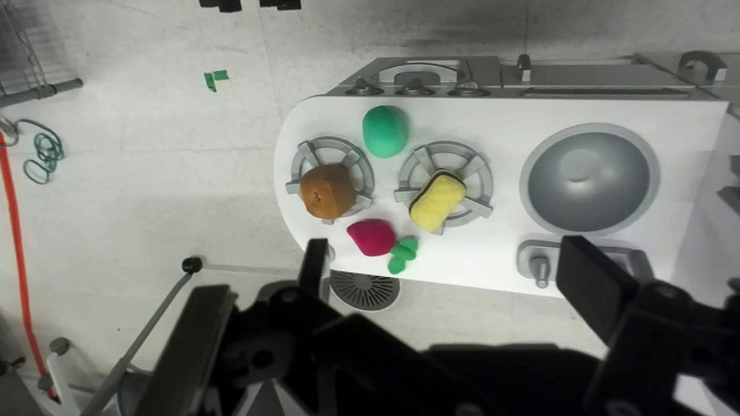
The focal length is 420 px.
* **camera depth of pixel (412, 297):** 4.3 ft
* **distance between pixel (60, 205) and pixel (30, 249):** 1.2 ft
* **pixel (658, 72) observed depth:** 2.0 ft
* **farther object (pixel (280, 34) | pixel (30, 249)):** pixel (30, 249)
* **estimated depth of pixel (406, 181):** 2.1 ft
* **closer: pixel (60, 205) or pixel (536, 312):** pixel (536, 312)
